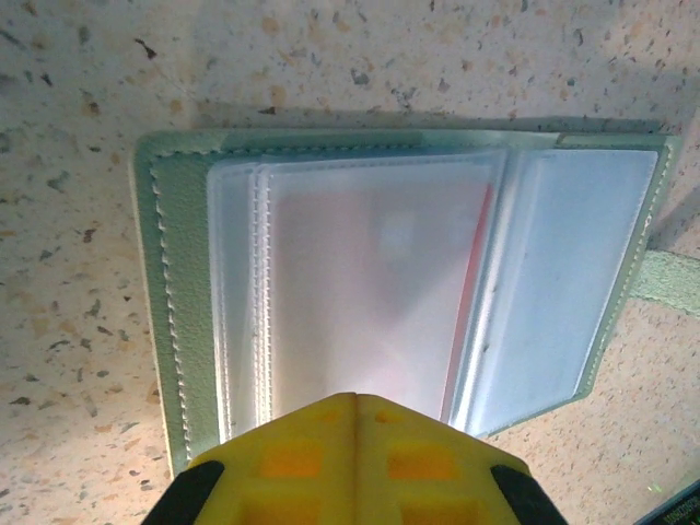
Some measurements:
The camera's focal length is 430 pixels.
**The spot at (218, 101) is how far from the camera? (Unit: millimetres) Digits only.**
74

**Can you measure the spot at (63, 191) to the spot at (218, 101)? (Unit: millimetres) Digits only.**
29

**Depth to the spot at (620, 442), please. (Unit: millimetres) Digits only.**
231

